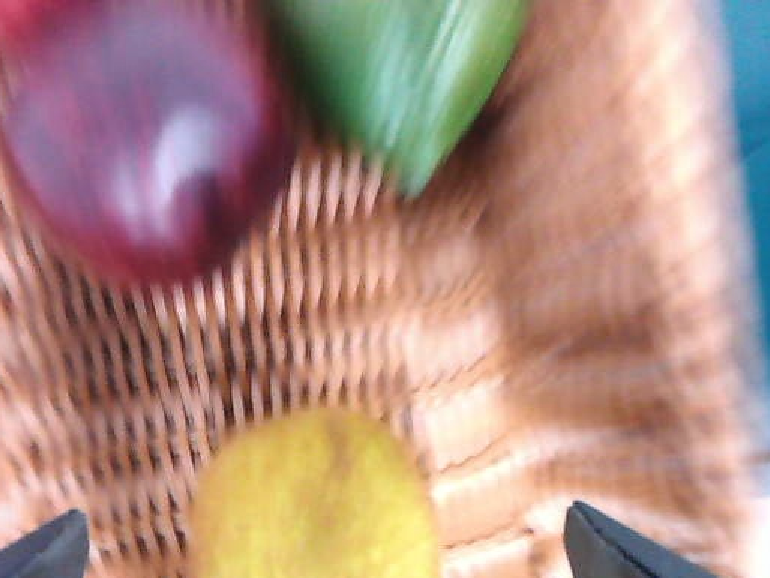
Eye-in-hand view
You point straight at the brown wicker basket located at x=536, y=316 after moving 51mm to the right and 22mm up.
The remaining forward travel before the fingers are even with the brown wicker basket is 59mm.
